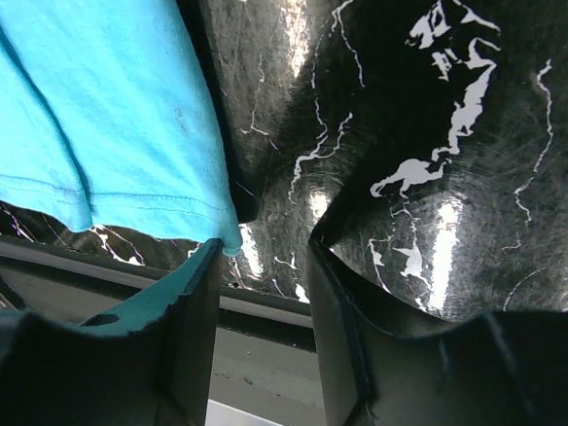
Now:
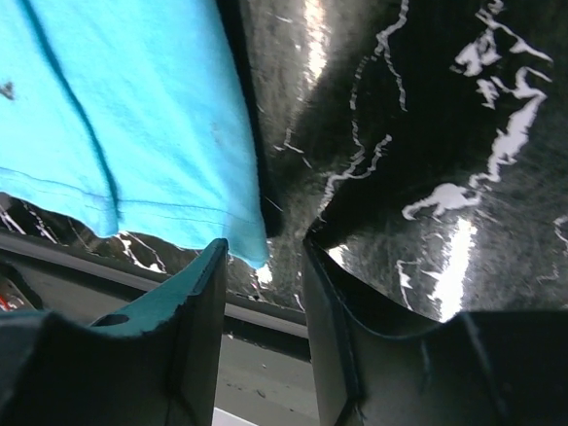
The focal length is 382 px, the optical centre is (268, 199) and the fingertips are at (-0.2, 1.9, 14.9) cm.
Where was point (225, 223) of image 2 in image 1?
[197, 211]
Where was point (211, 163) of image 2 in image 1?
[179, 151]
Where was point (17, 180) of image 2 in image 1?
out of view
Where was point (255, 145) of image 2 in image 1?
[220, 129]
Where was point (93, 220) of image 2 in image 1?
[66, 214]
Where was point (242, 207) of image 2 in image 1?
[213, 194]
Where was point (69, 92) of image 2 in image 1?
[31, 84]
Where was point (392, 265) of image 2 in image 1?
[364, 243]
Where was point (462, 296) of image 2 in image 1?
[433, 270]
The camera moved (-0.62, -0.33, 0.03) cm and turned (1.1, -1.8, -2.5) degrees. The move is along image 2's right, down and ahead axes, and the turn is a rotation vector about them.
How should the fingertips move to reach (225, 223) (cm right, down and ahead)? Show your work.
Match in image 1: (197, 211)
Lens distortion: small
Without the rotation = (197, 211) rotated by (-1.1, 1.8, 2.5) degrees = (209, 215)
Disparity in x = 209 - 225 = -16 px
Pixels from centre = 209 - 268 = -59 px
Depth = (focal length * move right - pixels from centre * move ahead) / disparity = (382 * (-0.62) - (-59) * 0.03) / (-16) = (-236.84 - (-1.77)) / (-16) = -235.07 / (-16) = 14.7 cm
Right of the camera = (x - centre x) * depth / focal length = (225 - 268) * 14.7 / 382 = -1.7 cm
Down from the camera = (y - centre y) * depth / focal length = (223 - 199) * 14.7 / 382 = 0.9 cm
Offset = (right, down, depth) - fingertips = (-1.7, 0.9, 14.7) - (-0.2, 1.9, 14.9) = (-1.5, -1.0, -0.2) cm
Would the fingertips close on that exact spot? maybe
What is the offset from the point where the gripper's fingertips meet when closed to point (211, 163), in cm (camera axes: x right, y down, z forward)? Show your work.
Match in image 1: (179, 151)
Lens distortion: small
Without the rotation = (179, 151) rotated by (-1.1, 1.8, 2.5) degrees = (194, 155)
Disparity in x = 194 - 211 = -17 px
Pixels from centre = 194 - 268 = -74 px
Depth = (focal length * move right - pixels from centre * move ahead) / disparity = (382 * (-0.62) - (-74) * 0.03) / (-17) = (-236.84 - (-2.22)) / (-17) = -234.62 / (-17) = 13.8 cm
Right of the camera = (x - centre x) * depth / focal length = (211 - 268) * 13.8 / 382 = -2.1 cm
Down from the camera = (y - centre y) * depth / focal length = (163 - 199) * 13.8 / 382 = -1.3 cm
Offset = (right, down, depth) - fingertips = (-2.1, -1.3, 13.8) - (-0.2, 1.9, 14.9) = (-1.9, -3.2, -1.1) cm
Would the fingertips close on that exact spot? no
